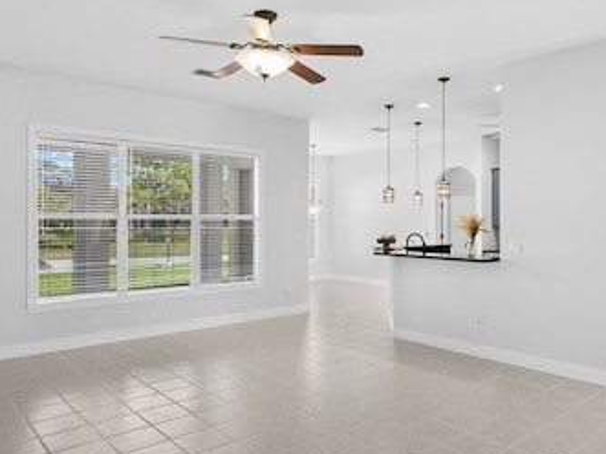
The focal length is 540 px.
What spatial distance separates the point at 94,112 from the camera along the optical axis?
613 centimetres

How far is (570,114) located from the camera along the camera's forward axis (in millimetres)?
4466

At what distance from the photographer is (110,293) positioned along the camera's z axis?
635cm

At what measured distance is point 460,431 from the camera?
3430 millimetres

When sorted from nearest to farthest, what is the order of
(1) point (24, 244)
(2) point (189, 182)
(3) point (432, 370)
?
(3) point (432, 370)
(1) point (24, 244)
(2) point (189, 182)

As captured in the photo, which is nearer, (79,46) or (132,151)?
(79,46)

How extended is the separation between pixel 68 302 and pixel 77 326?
0.95ft

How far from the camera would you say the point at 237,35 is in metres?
4.35

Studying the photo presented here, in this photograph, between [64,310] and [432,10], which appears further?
[64,310]

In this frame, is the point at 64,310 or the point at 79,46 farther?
the point at 64,310

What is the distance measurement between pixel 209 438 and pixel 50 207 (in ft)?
11.6

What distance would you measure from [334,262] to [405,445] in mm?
9511

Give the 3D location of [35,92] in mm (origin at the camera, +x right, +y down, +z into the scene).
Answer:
(-2714, -1384, 5758)

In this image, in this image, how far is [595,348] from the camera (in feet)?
14.1

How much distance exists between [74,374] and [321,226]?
8.25 m

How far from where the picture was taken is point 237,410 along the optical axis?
3948mm

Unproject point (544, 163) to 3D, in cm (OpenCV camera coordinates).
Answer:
(219, -57, 467)

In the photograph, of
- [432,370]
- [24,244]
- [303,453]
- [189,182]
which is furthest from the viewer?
[189,182]

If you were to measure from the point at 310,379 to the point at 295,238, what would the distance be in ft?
11.6

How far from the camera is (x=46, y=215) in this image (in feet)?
19.3

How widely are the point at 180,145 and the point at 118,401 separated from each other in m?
3.45

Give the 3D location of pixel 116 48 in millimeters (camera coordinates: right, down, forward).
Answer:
(-1624, -1575, 4877)

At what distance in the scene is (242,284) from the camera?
742 centimetres
